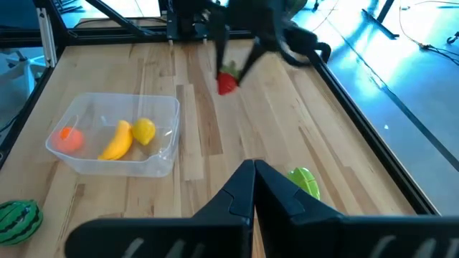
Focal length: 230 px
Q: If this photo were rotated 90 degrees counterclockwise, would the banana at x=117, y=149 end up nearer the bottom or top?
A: bottom
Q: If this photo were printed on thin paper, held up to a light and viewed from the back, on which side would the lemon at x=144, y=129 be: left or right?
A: right
